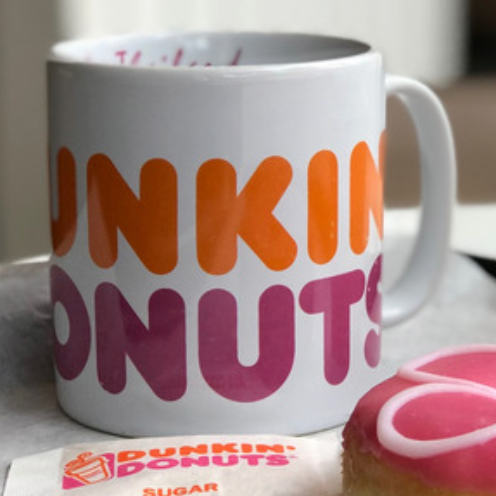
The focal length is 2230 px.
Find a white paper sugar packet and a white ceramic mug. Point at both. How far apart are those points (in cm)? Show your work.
White paper sugar packet: pixel (171, 486), depth ≈ 46.6 cm
White ceramic mug: pixel (227, 227), depth ≈ 49.1 cm
Gap across the image ≈ 5.6 cm
Depth gap = 49.1 − 46.6 = 2.5 cm
Total distance = √(gap across the image² + depth gap²) = √(5.6² + 2.5²) = 6.1 cm
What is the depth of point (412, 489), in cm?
42.3
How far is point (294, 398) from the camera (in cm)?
50.8
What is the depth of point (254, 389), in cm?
50.3
